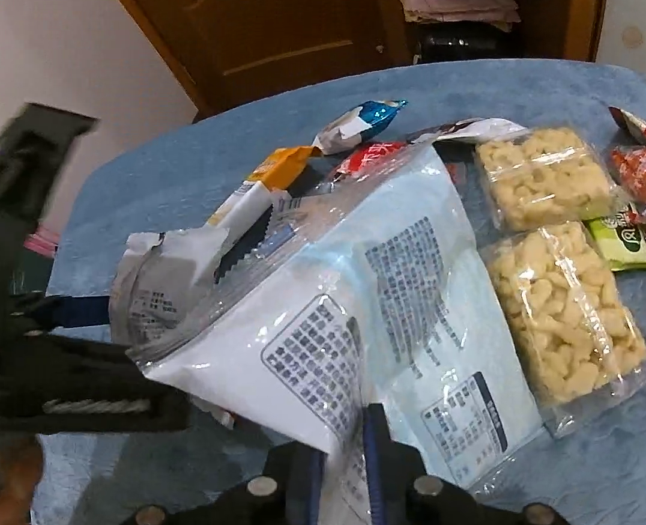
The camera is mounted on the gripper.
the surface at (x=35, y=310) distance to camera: 4.5 in
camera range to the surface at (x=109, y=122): 39.3 in
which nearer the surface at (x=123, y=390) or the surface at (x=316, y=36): the surface at (x=123, y=390)
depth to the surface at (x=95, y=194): 14.1 in
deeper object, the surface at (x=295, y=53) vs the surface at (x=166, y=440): the surface at (x=295, y=53)
